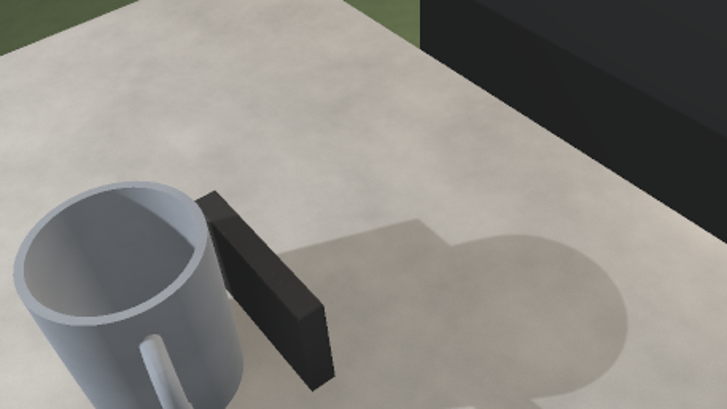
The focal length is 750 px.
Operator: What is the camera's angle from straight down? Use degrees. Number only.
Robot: 45
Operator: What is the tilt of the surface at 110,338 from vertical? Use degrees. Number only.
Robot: 0
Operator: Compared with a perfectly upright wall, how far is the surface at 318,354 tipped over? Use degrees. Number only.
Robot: 0
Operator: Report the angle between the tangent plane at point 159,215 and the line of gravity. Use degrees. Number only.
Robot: 0
